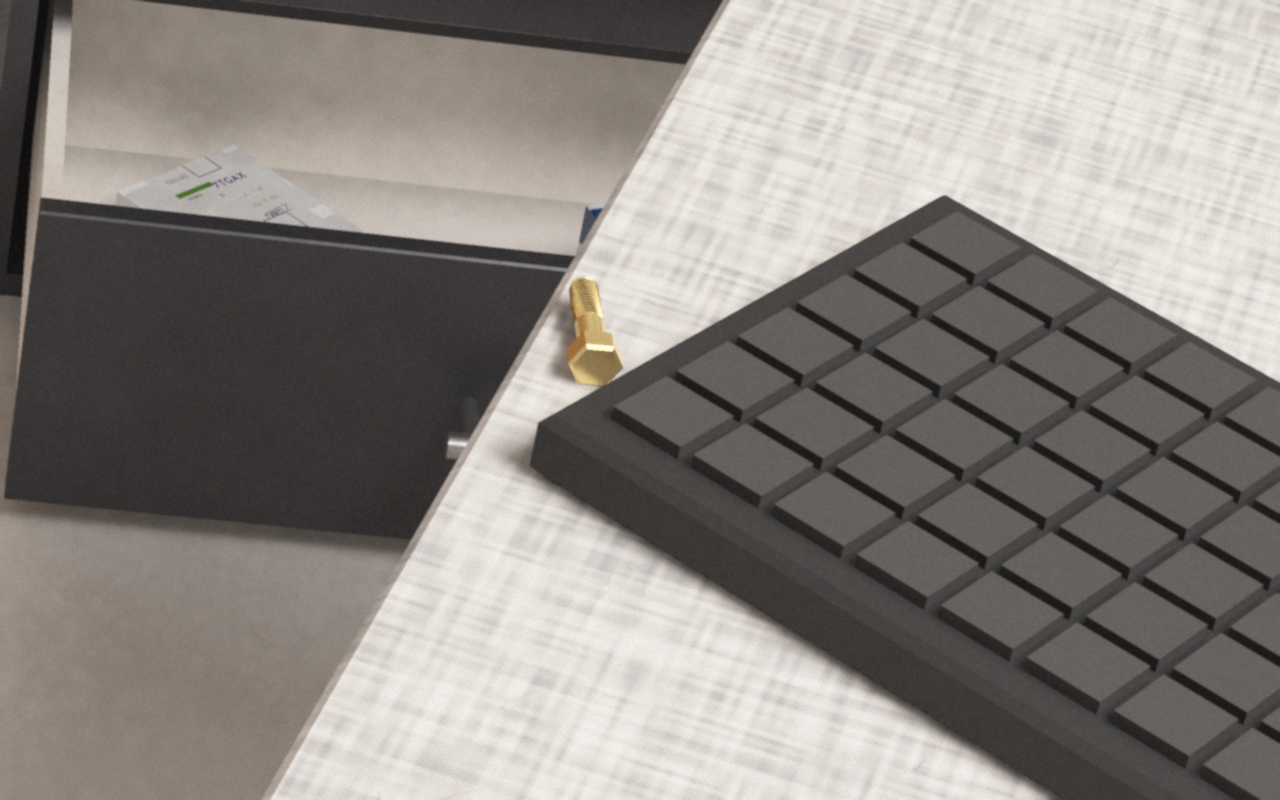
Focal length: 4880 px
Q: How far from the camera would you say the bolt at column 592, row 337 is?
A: 933 mm
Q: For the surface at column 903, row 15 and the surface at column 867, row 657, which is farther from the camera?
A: The surface at column 903, row 15
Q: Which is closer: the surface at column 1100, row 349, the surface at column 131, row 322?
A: The surface at column 1100, row 349
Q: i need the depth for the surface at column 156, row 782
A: 1901 mm
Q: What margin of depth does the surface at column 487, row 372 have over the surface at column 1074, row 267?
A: 1017 mm
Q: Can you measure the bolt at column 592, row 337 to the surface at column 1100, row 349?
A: 100 mm
